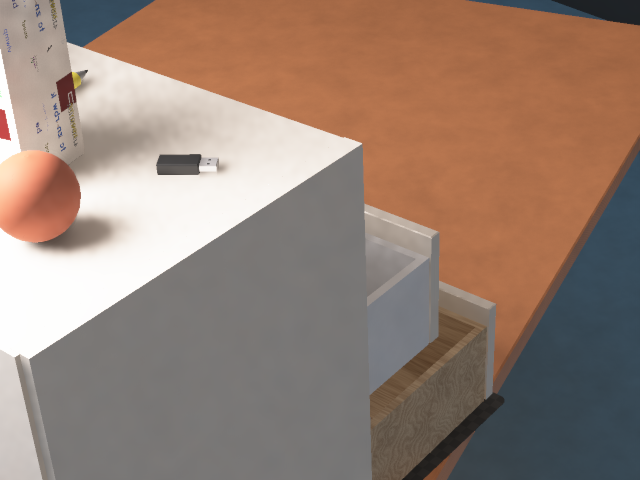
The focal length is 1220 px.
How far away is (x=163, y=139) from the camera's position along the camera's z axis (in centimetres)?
87.3

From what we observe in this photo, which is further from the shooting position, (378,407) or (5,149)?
(378,407)

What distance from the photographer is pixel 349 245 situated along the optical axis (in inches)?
34.77

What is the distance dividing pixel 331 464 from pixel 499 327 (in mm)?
434

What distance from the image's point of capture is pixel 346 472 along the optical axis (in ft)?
3.25

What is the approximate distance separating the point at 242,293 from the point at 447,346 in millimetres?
451

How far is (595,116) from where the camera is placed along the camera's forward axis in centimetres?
175.4

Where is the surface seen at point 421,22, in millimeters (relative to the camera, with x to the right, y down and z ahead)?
(171, -367, 2065)

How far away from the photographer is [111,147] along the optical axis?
2.841 feet

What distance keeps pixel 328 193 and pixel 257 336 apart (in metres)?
0.11

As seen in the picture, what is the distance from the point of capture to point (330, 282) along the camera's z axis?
0.88m

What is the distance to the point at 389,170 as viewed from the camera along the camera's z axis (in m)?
1.65

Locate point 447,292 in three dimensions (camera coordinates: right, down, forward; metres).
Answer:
(0.124, 0.051, 1.186)

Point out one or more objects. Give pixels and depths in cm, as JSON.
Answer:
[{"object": "plug", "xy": [185, 164], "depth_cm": 82.3}]

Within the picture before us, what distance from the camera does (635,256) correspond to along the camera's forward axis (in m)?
2.59

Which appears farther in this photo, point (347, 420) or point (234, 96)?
point (234, 96)

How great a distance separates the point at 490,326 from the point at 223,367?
429mm
